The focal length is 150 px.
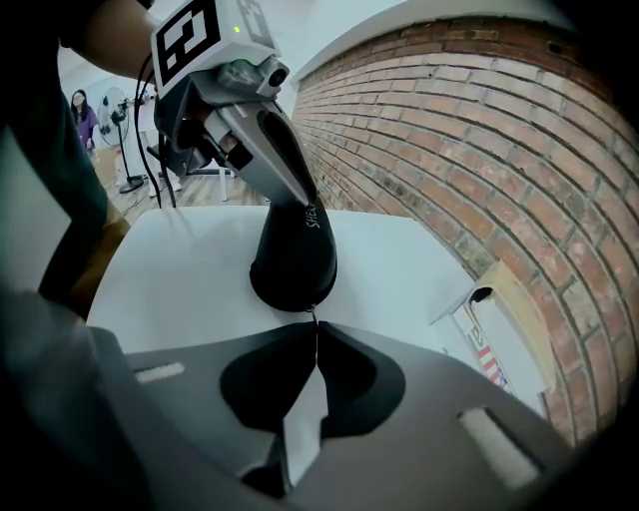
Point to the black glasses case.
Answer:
(294,262)

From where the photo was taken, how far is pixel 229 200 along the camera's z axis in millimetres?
1582

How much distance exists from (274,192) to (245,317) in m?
0.106

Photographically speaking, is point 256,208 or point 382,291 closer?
point 382,291

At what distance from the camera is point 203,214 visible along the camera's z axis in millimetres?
180

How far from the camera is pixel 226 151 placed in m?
0.087

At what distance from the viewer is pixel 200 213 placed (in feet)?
0.586

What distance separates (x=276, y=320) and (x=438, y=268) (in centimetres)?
29.0

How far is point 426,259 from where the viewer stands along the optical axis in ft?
0.825

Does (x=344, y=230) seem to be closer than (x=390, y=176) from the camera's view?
Yes

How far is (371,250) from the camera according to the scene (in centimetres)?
22.6

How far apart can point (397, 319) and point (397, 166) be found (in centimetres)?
48.4

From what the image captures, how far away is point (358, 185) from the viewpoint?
2.031 feet

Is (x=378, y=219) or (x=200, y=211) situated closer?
(x=200, y=211)

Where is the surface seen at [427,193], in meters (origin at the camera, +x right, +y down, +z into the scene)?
(0.302, -0.155, 0.353)

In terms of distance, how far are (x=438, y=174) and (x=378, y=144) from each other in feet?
0.924

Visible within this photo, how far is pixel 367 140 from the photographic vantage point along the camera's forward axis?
0.535 m

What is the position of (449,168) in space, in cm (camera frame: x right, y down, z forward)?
(33.2, -20.5, 28.5)
